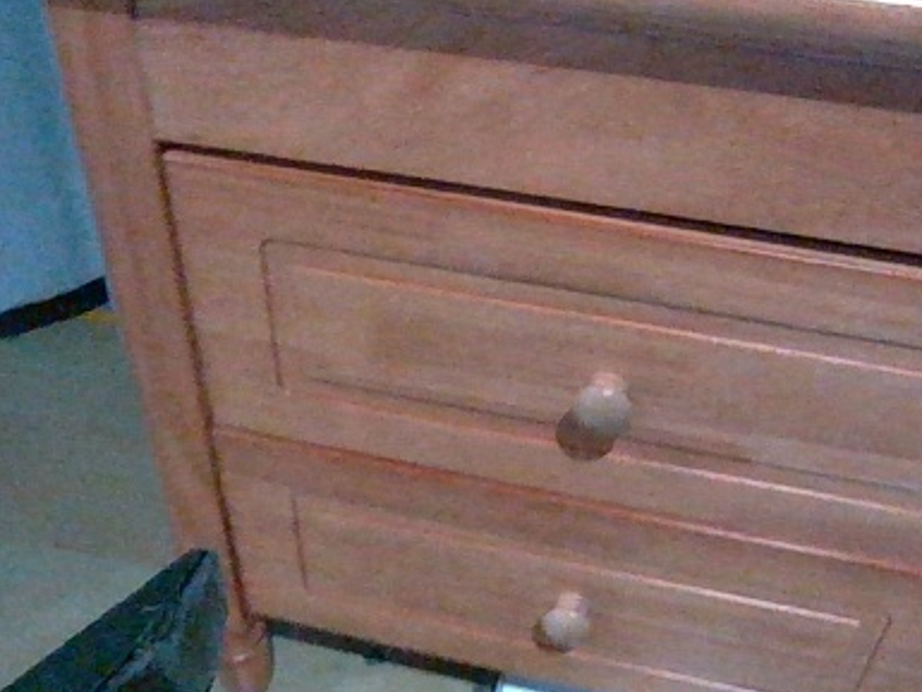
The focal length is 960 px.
Prompt: What's the approach distance from the fingertips to the drawer at pixel (882, 413) in centimeters? Number only.
Response: 23.7

Prompt: Looking at the image, does the drawer at pixel (882, 413) sit to the right of the end effector? (yes/no)
Response: yes

